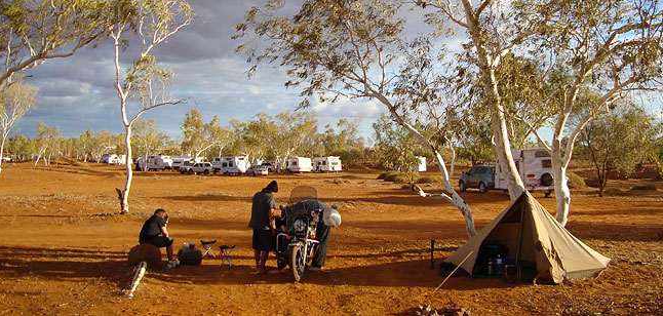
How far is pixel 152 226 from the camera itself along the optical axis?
8601mm

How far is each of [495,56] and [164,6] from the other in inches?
430

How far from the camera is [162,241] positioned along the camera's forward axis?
851 centimetres

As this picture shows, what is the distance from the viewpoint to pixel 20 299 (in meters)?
6.58

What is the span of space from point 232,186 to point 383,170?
37783mm

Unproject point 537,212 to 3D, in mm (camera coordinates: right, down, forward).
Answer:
(3405, 909, 7692)

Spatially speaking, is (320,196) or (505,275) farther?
(320,196)

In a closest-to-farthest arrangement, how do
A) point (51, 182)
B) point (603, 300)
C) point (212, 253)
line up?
point (603, 300)
point (212, 253)
point (51, 182)

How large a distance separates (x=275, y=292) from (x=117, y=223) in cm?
993

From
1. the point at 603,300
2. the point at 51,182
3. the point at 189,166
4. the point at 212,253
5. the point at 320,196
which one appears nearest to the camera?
the point at 603,300

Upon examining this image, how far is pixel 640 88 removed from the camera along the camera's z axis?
8633 mm

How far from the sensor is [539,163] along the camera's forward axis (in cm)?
2245

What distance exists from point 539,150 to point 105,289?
67.0 ft

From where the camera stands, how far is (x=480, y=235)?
26.2 ft

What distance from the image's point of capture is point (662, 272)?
7.74m

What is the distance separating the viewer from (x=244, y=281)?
7.81 metres

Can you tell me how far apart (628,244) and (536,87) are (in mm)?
4400

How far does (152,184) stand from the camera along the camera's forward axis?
38999mm

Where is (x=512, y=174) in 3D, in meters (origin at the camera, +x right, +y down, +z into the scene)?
(3.44, 0.32, 8.84)

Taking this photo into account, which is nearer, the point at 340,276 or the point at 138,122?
the point at 340,276

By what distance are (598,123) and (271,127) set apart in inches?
1836

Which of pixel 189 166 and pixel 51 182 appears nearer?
pixel 51 182

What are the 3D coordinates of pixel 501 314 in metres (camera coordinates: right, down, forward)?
(2.24, 2.07, 6.14)
